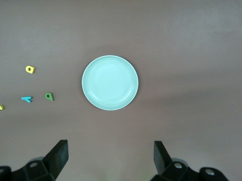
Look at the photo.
please estimate depth for the green plate @ [110, 82]
535 mm
Grasp planning: width of the green plate @ [110, 82]?
201 mm
